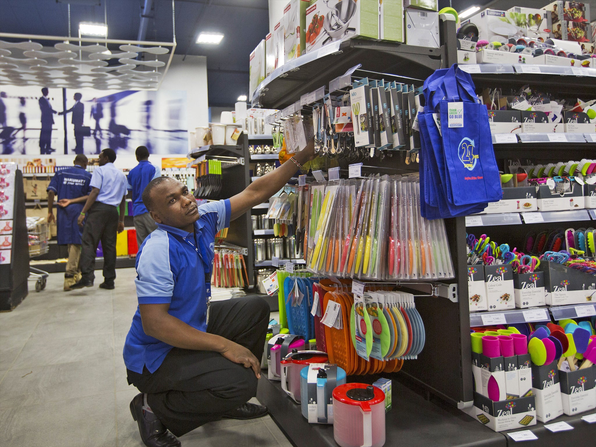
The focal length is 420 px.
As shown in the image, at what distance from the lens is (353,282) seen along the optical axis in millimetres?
1884

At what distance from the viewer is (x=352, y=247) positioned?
1.81 m

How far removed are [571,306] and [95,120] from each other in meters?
9.70

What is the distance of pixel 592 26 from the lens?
3174mm

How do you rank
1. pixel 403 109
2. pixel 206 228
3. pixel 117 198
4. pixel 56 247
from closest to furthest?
1. pixel 403 109
2. pixel 206 228
3. pixel 117 198
4. pixel 56 247

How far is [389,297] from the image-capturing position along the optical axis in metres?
1.83

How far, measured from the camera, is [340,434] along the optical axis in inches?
63.4

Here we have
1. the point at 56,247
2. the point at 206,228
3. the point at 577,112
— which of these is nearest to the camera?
the point at 206,228

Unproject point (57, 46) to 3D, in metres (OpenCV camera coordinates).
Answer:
(-3.68, -2.72, 6.50)

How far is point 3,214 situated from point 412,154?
481 cm

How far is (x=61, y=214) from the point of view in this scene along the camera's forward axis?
20.2ft

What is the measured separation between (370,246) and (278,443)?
109 centimetres

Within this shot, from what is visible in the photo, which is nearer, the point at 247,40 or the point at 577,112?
the point at 577,112

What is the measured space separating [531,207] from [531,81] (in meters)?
0.80

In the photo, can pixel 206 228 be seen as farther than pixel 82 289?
No

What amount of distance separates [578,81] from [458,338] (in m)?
1.91

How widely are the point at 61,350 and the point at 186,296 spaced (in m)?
2.31

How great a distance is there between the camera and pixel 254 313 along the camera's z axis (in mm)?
2268

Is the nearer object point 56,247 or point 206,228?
point 206,228

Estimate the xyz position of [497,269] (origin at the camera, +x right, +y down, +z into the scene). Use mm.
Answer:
(1011, 234, 2146)

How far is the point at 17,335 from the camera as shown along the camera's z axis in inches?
155

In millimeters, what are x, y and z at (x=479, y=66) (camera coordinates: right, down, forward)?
(872, -754, 2033)

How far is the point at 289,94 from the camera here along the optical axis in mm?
2611
